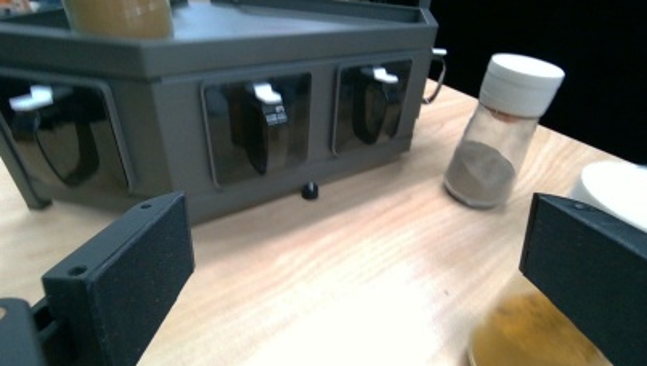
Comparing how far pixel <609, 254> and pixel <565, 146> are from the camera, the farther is pixel <565, 146>.
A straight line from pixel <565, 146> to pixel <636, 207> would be 16.7in long.
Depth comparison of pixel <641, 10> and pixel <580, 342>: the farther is pixel <641, 10>.
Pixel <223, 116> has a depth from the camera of 9.1in.
